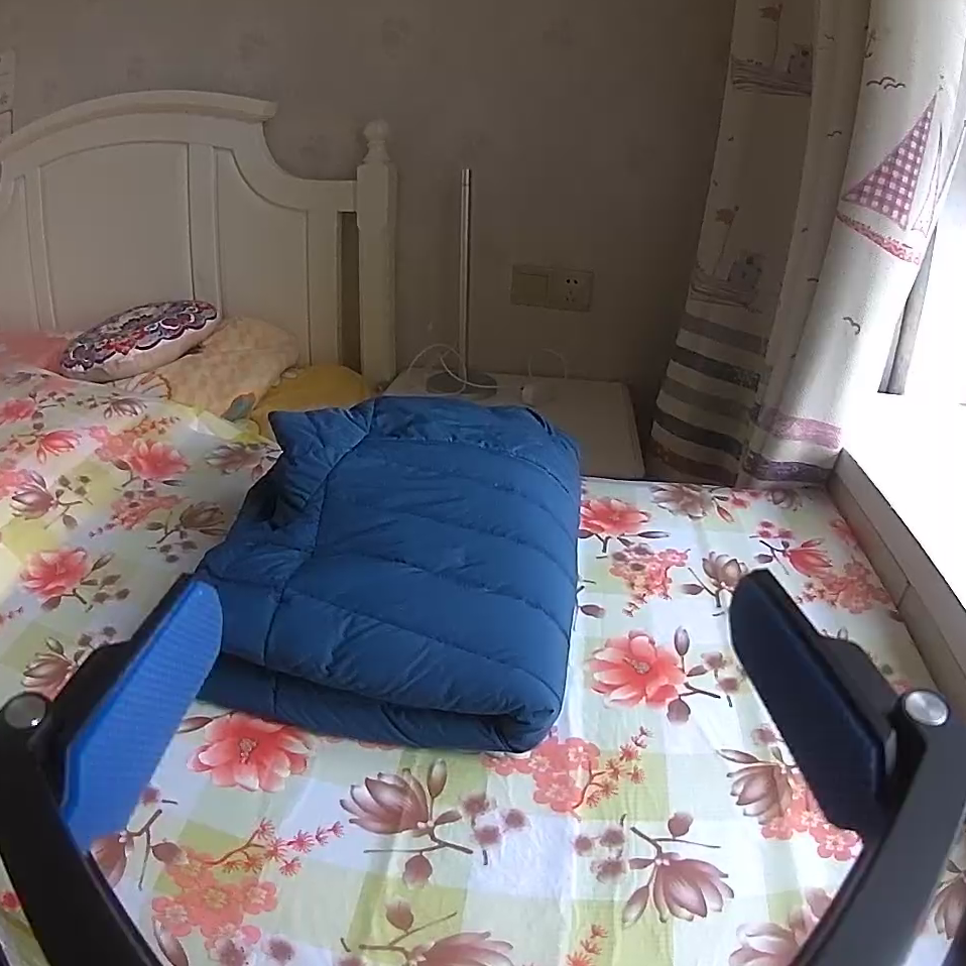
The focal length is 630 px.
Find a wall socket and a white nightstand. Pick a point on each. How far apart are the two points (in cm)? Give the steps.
Wall socket: pixel (536, 285), depth: about 130.8 cm
White nightstand: pixel (592, 412), depth: about 121.1 cm
Offset across the image: about 28.7 cm
Depth offset = 130.8 - 121.1 = 9.7 cm
Distance = sqrt(offset across the image^2 + depth offset^2) = sqrt(28.7^2 + 9.7^2) = 30.3 cm
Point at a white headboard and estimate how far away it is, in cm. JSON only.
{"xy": [127, 199], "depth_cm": 134.1}
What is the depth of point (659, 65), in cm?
109.1
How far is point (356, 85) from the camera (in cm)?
120.8
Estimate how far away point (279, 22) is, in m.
1.175
